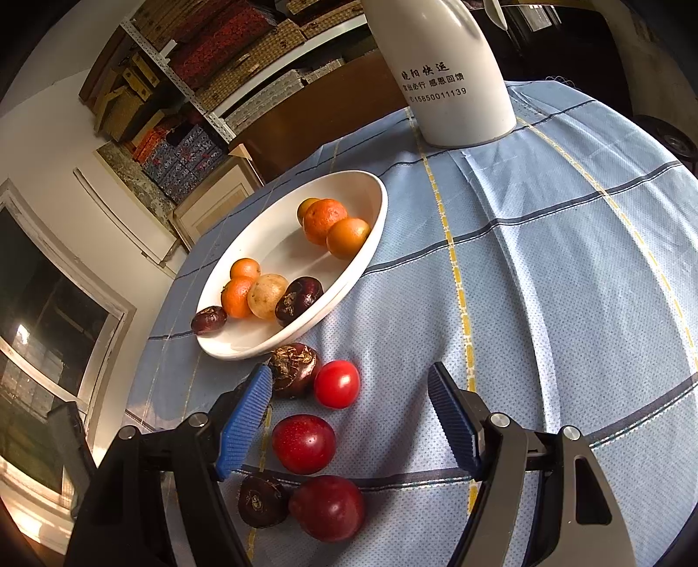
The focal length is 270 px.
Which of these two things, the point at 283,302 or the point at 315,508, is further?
the point at 283,302

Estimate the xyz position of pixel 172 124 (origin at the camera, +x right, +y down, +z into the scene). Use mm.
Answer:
(-1040, -1005, 1057)

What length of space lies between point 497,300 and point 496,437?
0.361 feet

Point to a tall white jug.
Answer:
(445, 69)

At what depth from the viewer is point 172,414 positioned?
0.273m

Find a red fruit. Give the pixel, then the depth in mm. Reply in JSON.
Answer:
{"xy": [304, 443], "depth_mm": 133}

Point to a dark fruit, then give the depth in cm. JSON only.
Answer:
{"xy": [291, 369], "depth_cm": 18.0}

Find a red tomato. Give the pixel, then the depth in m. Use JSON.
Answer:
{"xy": [337, 384], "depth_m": 0.157}

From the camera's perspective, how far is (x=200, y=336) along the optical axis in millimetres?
253

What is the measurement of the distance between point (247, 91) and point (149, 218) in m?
0.906

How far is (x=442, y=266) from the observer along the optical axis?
194mm

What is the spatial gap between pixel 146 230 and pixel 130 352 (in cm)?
68.1

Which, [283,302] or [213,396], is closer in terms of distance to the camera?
[283,302]

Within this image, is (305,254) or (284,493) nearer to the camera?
(284,493)

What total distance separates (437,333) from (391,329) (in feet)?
0.112

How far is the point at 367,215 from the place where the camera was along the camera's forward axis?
0.261 metres

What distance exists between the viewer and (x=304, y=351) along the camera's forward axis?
0.191 metres

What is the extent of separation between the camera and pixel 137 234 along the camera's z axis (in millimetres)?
1108

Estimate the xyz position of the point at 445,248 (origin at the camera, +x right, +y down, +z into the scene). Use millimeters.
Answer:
(74, -39, 202)

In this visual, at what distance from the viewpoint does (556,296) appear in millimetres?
131

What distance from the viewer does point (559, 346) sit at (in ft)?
0.381
